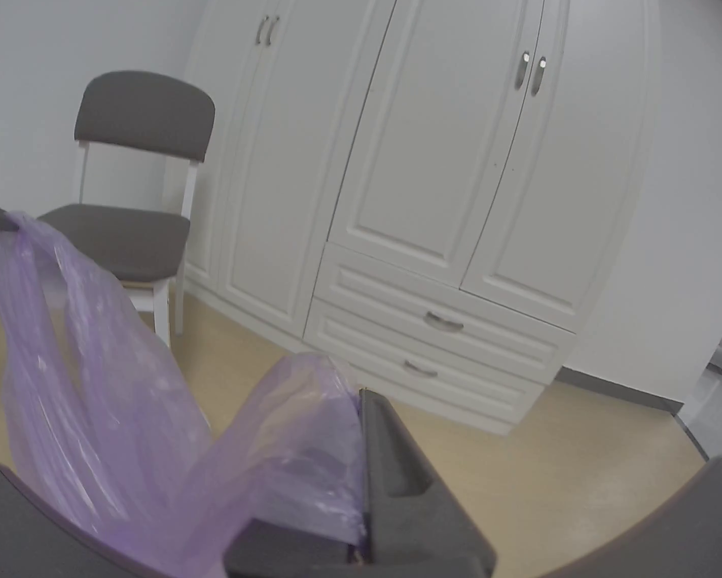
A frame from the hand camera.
Prompt: What is the direct line distance between the point at [160, 55] and the point at [507, 256]?
a. 144.9 cm b. 69.4 cm c. 33.2 cm
Response: a

Prompt: Compute the norm of the vector from the point at [244, 273] to the point at [578, 398].
a. 374.7 cm b. 80.4 cm c. 173.6 cm
Response: c

Prompt: From the camera, how far is the point at [512, 415]?
a. 111.3 cm b. 77.4 cm
Response: b

Prompt: Does the point at [160, 55] sit beyond the 40 cm mark from the camera?
a. Yes b. No
Response: a

Prompt: Measure the point at [245, 385] to the point at [550, 438], straight line.
a. 114.0 cm b. 206.7 cm
Response: a

Prompt: The point at [507, 256] is how far from the camera?
a. 63.5 cm b. 32.1 cm
Response: a

Prompt: Pick the farther one: the point at [578, 398] or the point at [244, 273].
a. the point at [578, 398] b. the point at [244, 273]
Response: a

Prompt: I'm checking: the point at [550, 438] further than 150 cm from the camera?
a. No b. Yes
Response: a

